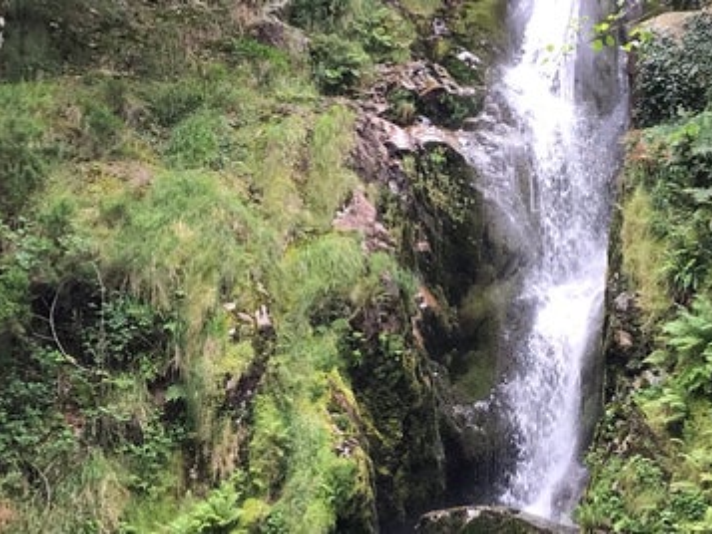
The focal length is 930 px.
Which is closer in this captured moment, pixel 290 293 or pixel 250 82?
pixel 290 293

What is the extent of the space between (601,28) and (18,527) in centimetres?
612

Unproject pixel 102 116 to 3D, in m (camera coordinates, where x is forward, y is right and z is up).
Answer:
(11.23, -2.92, 1.75)

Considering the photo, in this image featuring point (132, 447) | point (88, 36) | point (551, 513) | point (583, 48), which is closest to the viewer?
point (132, 447)

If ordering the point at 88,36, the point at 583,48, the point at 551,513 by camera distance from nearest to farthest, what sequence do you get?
the point at 551,513 → the point at 88,36 → the point at 583,48

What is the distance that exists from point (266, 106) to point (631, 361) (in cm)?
589

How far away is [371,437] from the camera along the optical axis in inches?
384

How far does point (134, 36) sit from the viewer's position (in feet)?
41.6

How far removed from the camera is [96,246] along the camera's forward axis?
939 centimetres

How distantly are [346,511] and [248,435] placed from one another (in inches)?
44.6

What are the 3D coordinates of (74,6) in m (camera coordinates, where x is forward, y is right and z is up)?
(12.35, -3.55, 3.32)

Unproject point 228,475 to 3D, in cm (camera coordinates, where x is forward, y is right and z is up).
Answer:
(838, -111, -184)

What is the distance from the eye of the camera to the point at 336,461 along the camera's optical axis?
8657mm

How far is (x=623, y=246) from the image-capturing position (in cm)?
1058

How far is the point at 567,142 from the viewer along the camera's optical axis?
1420 cm

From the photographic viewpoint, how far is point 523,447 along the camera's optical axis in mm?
11154

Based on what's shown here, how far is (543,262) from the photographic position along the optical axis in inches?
509

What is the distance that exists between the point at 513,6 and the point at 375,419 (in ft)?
32.8

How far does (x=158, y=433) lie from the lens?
8.58 meters

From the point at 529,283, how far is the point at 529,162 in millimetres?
2178

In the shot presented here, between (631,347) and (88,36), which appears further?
(88,36)

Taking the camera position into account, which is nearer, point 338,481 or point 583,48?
point 338,481

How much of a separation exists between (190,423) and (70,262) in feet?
6.61
